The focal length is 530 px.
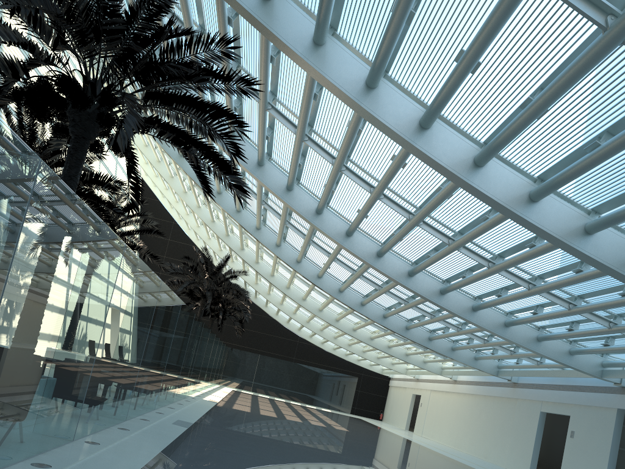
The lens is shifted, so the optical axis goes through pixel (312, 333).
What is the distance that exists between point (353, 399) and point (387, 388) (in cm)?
265

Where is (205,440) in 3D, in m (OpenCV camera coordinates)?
(-1.97, 1.97, 9.82)

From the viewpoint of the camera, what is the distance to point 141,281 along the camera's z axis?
8386mm

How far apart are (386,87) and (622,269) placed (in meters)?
4.35

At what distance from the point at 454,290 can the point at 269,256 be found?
11210 millimetres

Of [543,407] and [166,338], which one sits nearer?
[166,338]

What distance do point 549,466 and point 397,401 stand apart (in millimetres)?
12786

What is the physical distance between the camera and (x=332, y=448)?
13.4 m

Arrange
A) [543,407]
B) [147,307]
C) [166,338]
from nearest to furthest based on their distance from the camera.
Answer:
[147,307] → [166,338] → [543,407]

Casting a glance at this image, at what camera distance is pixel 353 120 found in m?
8.64

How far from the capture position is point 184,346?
14.8 m

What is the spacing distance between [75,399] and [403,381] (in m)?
30.3

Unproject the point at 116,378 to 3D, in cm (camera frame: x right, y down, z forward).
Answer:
(-303, 69, 822)

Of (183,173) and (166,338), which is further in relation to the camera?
(183,173)

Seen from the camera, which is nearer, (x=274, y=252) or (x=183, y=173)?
(x=274, y=252)

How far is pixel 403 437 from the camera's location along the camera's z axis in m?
25.2

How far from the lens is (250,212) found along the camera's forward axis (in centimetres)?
1968

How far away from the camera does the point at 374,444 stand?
17.3 m

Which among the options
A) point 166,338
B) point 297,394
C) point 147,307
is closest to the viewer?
point 147,307

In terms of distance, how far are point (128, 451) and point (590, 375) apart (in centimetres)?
1222

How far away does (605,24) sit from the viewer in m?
4.78

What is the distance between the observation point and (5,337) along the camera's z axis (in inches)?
172

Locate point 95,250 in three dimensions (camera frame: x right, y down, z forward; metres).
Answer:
(-2.43, -0.93, 5.97)
